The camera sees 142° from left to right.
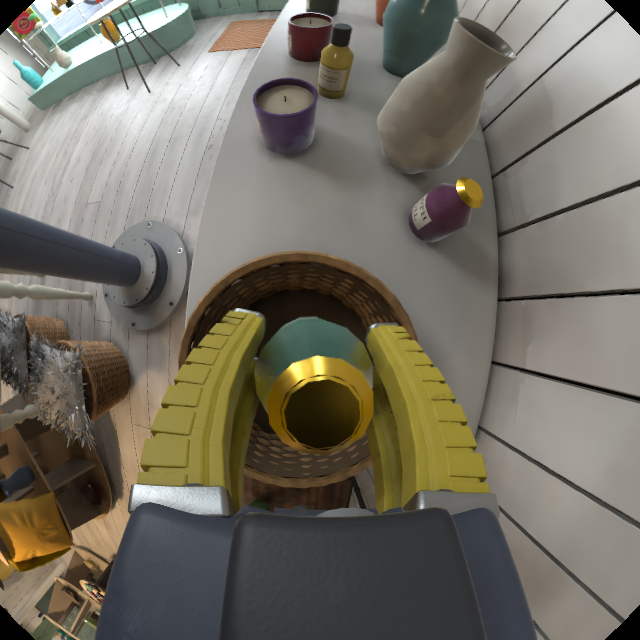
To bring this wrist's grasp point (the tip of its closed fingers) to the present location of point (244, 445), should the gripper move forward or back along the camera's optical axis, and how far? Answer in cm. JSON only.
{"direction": "back", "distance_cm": 4.6}

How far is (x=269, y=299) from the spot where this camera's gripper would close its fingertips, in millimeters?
186

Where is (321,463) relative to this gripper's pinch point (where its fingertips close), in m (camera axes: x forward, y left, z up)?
(0.129, -0.005, -0.151)

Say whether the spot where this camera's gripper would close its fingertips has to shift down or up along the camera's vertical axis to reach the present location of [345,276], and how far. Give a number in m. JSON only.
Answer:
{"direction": "up", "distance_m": 0.064}

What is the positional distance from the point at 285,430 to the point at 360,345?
0.058 metres

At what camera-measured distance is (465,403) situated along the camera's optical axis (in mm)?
343

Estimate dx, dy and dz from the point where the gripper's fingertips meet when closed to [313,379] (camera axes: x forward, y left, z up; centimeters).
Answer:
(-6.6, -0.1, 0.1)

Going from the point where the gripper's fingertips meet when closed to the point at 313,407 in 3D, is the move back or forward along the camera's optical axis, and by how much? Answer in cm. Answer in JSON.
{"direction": "back", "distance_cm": 6.6}

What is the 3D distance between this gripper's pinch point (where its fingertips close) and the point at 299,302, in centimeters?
17.9

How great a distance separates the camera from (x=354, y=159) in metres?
0.323

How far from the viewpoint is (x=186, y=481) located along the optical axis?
0.048 m

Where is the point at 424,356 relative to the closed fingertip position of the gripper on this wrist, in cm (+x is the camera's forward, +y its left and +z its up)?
(-3.3, -5.2, 0.3)

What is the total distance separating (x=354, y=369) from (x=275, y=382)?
2.7cm

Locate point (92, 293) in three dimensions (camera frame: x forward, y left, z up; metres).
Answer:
(1.031, 1.258, 0.146)

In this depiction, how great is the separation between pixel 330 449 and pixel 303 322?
0.199ft

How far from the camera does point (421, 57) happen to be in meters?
0.254

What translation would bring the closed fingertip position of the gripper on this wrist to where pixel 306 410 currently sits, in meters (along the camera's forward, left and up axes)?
(-0.066, 0.001, -0.009)

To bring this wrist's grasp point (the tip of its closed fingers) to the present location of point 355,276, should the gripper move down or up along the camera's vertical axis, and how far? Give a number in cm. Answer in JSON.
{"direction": "up", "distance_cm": 6.3}

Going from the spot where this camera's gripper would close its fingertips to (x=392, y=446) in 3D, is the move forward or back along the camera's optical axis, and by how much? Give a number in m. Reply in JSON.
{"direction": "back", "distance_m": 0.045}

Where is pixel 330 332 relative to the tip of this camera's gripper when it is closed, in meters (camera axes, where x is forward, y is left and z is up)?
(-0.028, -0.008, 0.014)
